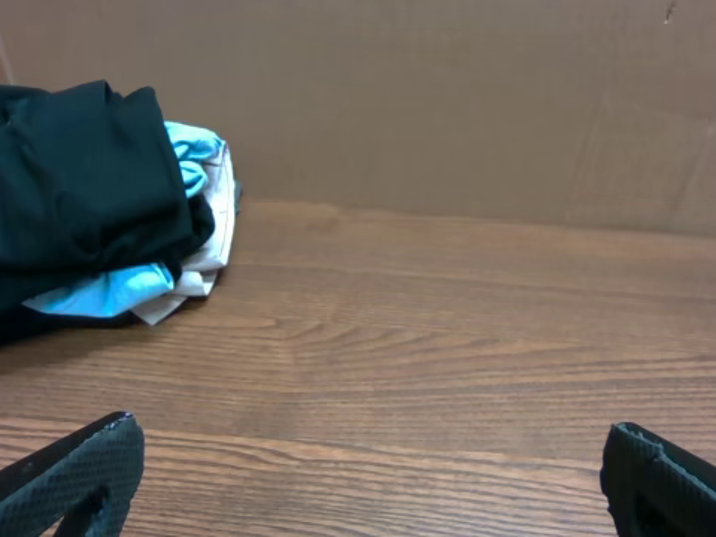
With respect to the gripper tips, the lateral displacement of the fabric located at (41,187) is 22.2 centimeters left.
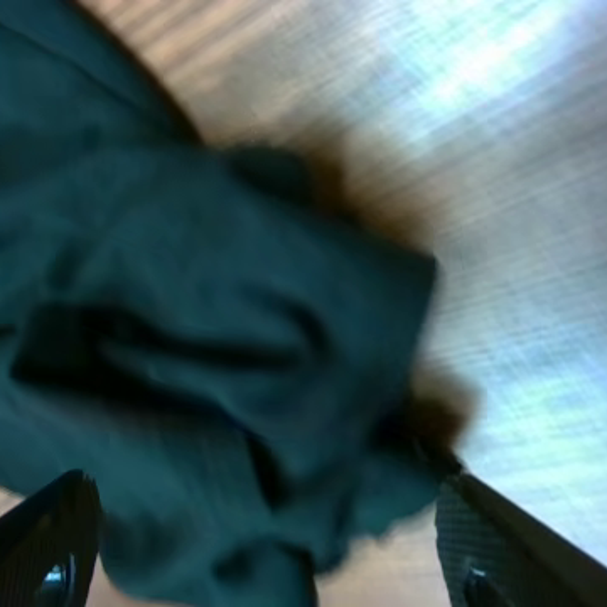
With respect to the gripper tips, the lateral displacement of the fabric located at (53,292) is 8.7 centimeters left.
